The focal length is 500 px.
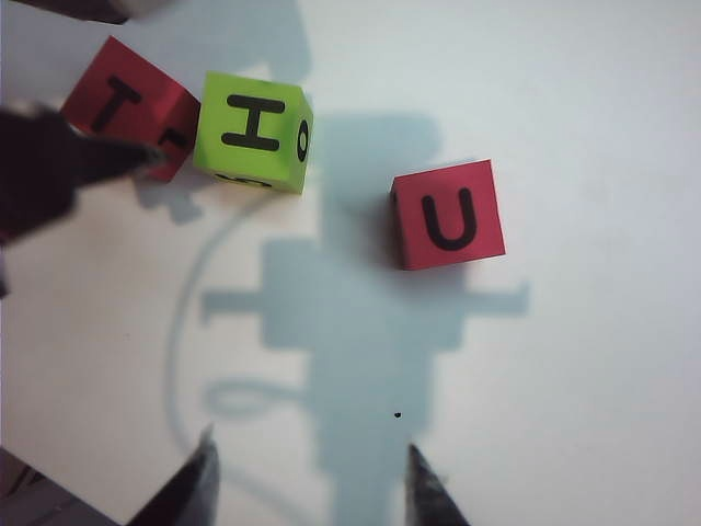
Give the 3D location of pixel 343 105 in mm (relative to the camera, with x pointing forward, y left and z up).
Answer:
(311, 8, 97)

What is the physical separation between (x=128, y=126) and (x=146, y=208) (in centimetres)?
6.5

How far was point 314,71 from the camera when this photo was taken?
0.31 m

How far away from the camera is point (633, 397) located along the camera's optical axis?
0.31m

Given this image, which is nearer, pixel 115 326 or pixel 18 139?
pixel 18 139

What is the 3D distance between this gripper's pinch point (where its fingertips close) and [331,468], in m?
0.23

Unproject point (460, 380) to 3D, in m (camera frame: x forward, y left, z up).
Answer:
(0.309, -0.064, -0.074)

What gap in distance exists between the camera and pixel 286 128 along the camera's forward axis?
261 millimetres

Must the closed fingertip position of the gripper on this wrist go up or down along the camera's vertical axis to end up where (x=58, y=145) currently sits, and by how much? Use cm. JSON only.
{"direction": "up", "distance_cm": 7.0}

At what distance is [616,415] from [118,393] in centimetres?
30.9

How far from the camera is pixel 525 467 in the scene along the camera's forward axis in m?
0.31

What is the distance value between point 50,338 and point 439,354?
0.24 m

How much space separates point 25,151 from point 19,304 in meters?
0.23

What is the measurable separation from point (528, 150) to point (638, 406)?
17.0 centimetres

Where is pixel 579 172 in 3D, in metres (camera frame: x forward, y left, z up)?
(0.308, -0.137, 0.055)

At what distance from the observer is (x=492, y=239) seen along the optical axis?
0.26 metres

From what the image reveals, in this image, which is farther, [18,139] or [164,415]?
[164,415]

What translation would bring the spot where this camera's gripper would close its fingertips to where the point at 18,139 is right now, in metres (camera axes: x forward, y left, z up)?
(0.037, 0.081, 0.069)

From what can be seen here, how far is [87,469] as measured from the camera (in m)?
0.32

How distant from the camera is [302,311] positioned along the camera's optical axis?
31.2cm

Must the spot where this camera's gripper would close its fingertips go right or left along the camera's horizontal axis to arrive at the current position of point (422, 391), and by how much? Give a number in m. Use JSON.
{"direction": "right", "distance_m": 0.050}

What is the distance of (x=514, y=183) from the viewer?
1.012 feet

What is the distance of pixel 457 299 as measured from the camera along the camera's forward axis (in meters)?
0.31

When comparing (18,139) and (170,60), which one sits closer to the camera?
(18,139)

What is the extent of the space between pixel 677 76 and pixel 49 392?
43.7 centimetres
